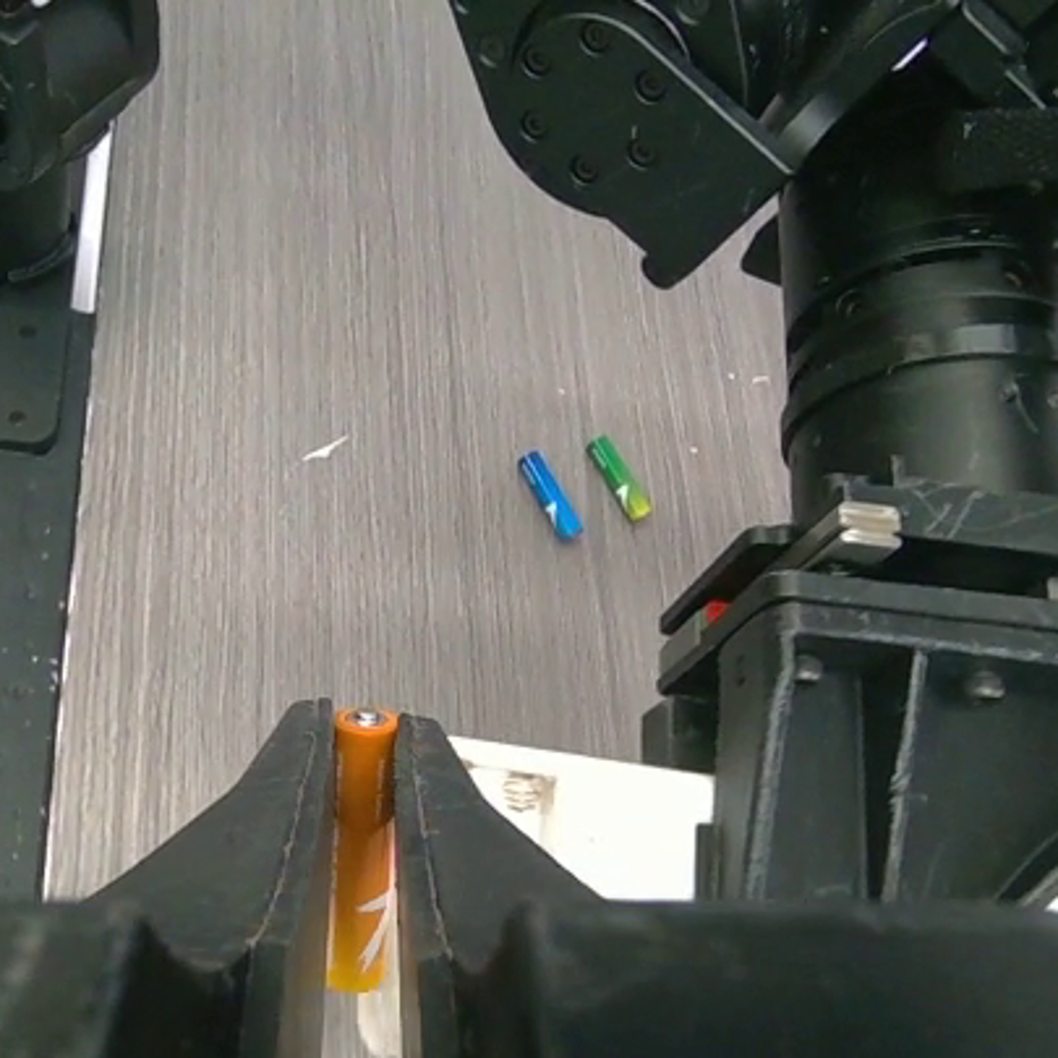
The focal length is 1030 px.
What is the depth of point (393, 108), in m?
0.522
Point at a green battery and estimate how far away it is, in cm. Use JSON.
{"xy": [602, 450], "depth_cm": 47.3}
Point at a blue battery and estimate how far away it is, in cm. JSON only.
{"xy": [549, 495], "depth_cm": 45.6}
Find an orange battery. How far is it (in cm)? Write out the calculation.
Pixel: (364, 737)
Edge pixels: (358, 991), (367, 712)
Apparent size = sqrt((367 - 358)^2 + (991 - 712)^2) = 279 px
Actual size: about 3.8 cm
Distance = focal length * actual size / apparent size = 1030 * 3.8 / 279 = 14.0 cm
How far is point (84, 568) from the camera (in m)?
0.394
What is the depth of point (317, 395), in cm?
45.0
